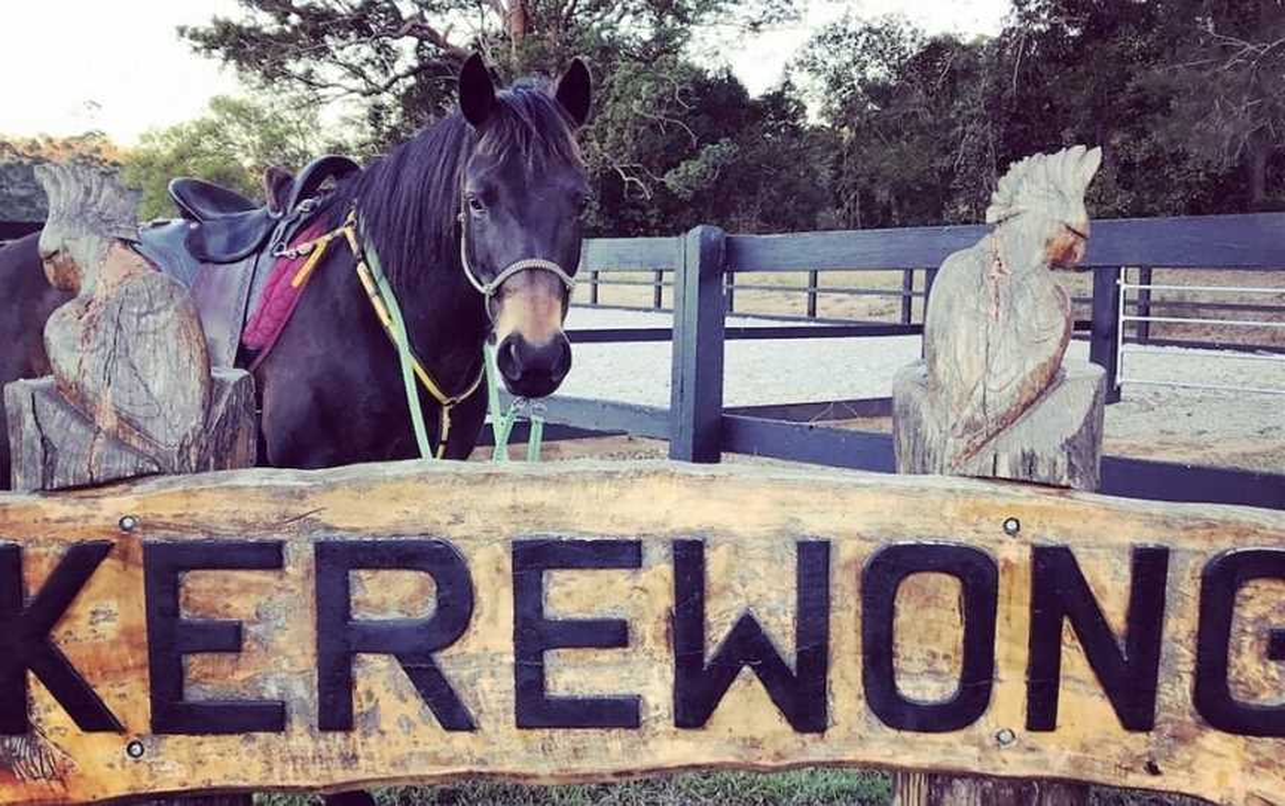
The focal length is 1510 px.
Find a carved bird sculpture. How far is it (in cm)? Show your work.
Location: (1007, 301)
Edges: (954, 461), (1067, 149)
Apparent size = √((1067 − 954)² + (461 − 149)²) = 332 px
Physical size ≈ 43.0 cm
Depth = focal length × physical size / apparent size = 1510 × 43.0 / 332 = 195.6 cm
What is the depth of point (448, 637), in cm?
192.9
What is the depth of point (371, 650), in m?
1.928
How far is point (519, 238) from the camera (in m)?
2.759
